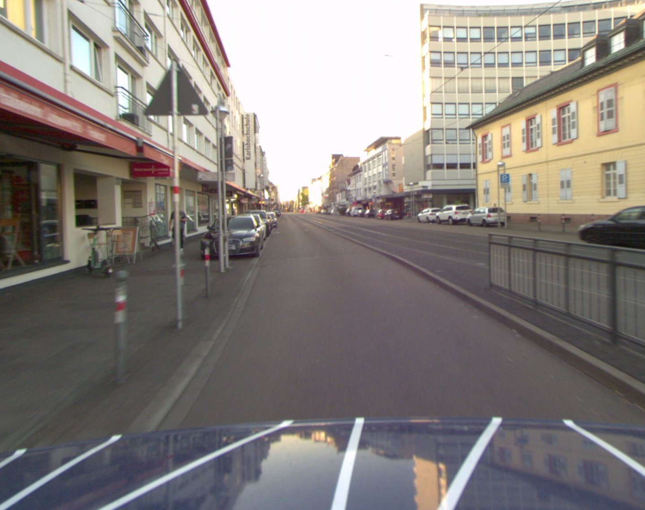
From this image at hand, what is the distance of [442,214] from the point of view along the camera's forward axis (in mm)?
34984

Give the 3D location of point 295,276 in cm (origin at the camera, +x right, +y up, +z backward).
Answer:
(-61, -51, -1053)

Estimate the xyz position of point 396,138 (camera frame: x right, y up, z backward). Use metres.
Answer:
(14.27, 21.79, -73.13)

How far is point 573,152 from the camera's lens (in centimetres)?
2342

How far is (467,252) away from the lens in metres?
13.2

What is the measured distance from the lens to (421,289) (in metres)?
8.04

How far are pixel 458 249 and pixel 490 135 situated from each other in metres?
23.8

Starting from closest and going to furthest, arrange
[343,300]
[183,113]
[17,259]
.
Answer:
[183,113] < [343,300] < [17,259]

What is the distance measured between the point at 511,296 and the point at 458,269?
402 centimetres

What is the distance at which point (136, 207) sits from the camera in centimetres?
1616

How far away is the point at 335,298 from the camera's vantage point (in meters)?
7.82

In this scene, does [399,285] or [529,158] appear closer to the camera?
[399,285]

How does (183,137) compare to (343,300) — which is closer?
(343,300)

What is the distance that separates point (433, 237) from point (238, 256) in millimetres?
10578

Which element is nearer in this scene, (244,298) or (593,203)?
(244,298)

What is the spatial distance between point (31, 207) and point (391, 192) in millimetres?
67612

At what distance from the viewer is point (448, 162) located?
48.9m

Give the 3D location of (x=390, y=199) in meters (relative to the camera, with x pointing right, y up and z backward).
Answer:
(13.14, 10.45, -73.64)

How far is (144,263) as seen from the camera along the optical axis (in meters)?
14.1

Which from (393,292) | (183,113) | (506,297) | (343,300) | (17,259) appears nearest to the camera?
(183,113)

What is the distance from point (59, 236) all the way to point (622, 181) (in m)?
24.5

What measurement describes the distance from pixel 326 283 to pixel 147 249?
9.80m

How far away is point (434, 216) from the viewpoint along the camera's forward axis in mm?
38461
